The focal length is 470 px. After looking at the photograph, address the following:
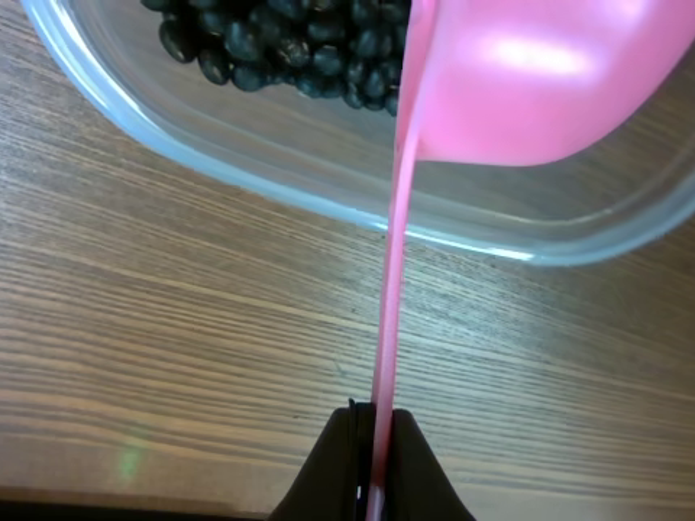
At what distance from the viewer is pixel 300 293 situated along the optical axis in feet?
0.74

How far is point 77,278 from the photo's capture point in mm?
214

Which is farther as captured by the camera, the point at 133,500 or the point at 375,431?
the point at 133,500

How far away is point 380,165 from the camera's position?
18.7 cm

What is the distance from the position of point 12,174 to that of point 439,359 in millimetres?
214

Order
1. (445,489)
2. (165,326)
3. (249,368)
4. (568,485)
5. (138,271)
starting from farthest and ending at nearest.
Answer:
(568,485) → (249,368) → (165,326) → (138,271) → (445,489)

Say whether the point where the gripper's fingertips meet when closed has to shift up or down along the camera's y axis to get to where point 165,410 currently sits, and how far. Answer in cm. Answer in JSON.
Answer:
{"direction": "down", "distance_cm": 5.2}

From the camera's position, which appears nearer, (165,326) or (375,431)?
(375,431)

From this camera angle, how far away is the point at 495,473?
348 millimetres

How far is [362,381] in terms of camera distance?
27.0cm

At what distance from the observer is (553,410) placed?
0.30 m

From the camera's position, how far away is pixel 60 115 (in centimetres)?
17.0

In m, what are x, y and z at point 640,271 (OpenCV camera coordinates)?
(0.150, 0.006, 0.230)

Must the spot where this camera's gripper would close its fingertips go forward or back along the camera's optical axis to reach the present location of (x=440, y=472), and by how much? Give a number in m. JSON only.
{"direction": "back", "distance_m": 0.029}

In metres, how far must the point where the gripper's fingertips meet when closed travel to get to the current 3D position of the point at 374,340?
0.15

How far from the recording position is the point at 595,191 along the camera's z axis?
0.653 ft

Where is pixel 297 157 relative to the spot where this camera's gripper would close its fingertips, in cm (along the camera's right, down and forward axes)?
(-2.4, -7.5, 8.8)

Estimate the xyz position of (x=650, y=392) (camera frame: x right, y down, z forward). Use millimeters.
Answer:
(200, 87, 296)

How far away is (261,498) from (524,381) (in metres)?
0.21

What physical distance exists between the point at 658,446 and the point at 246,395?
1.006ft

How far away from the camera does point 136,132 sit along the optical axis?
0.10 m

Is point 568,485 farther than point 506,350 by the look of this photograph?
Yes

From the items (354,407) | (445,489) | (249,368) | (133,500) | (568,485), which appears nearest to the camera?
(445,489)

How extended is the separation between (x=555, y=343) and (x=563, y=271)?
0.177ft

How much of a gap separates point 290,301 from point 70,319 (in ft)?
0.34

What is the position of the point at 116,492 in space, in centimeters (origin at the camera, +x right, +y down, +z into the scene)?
(-15.8, 16.0, 33.0)

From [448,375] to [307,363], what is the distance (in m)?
0.08
